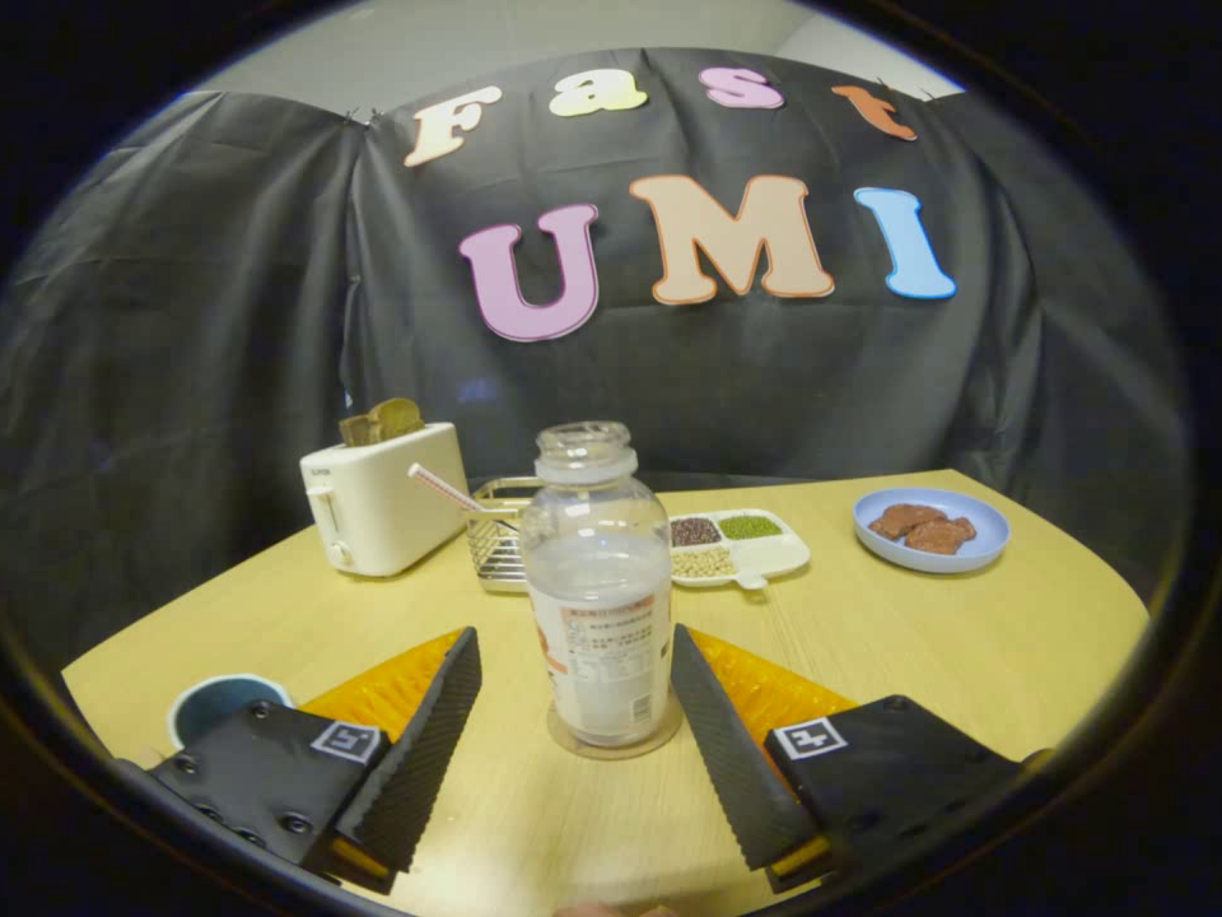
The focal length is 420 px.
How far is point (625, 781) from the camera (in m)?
0.16
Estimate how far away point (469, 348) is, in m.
0.81
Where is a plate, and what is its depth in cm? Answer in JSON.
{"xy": [876, 539], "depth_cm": 31.9}
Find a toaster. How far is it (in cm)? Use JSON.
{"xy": [385, 499], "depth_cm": 41.0}
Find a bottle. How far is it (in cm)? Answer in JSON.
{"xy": [597, 586], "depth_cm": 14.1}
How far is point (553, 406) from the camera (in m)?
0.80
